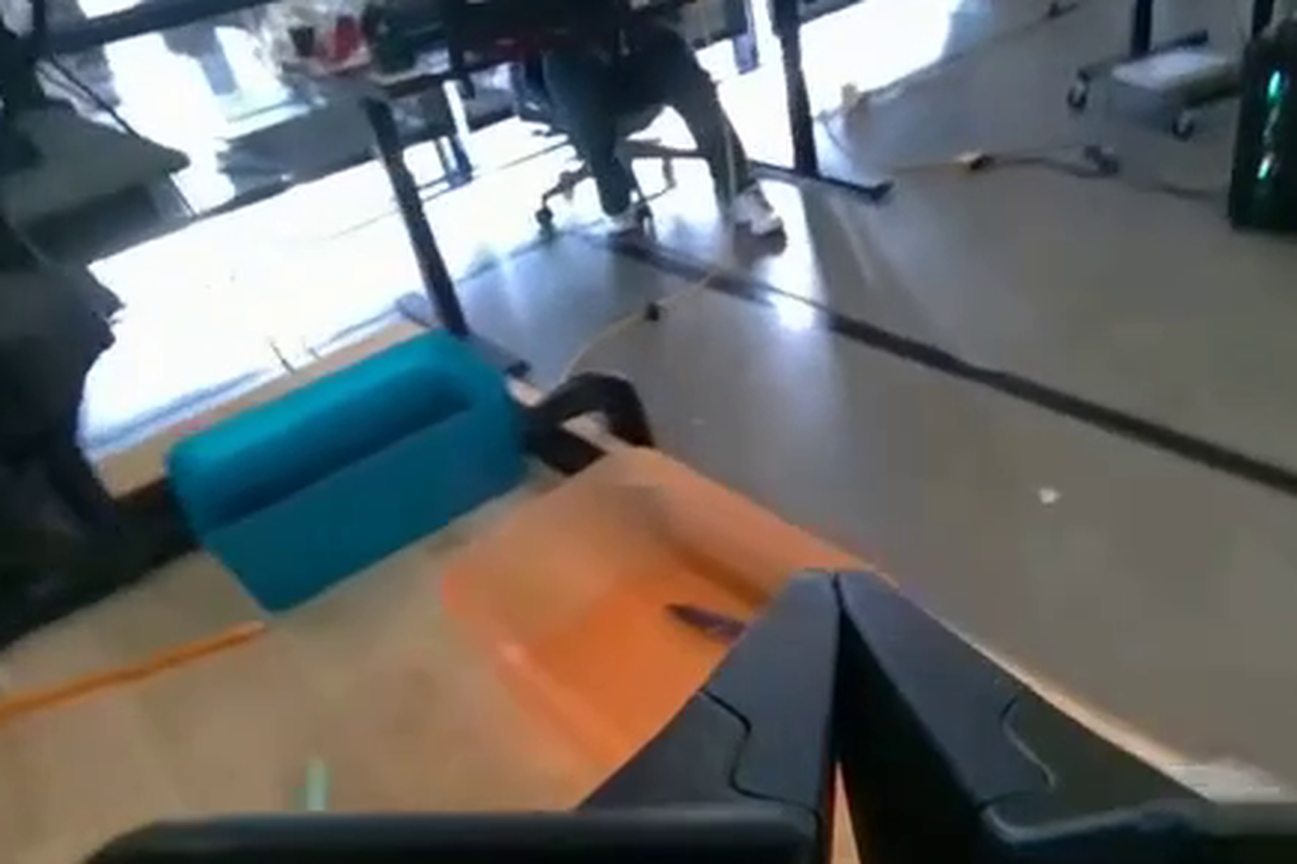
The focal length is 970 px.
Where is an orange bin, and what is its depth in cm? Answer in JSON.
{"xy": [636, 541], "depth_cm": 51.5}
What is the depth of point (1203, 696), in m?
1.419
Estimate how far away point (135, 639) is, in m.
0.541
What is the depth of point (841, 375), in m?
2.329
